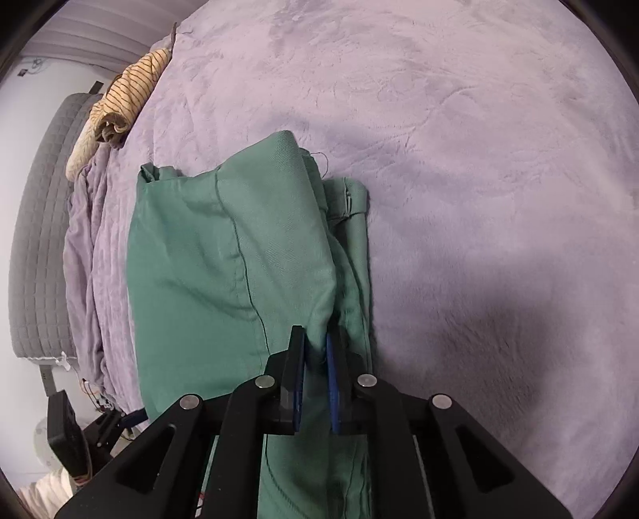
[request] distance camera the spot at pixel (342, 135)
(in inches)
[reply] around 6.2 in
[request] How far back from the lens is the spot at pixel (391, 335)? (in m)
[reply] around 0.123 m
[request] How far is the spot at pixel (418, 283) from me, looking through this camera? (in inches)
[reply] around 4.5 in
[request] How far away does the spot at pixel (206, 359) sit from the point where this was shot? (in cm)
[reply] around 16.2 cm
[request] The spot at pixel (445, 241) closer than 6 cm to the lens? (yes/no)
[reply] no
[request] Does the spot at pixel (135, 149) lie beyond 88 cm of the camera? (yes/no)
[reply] no
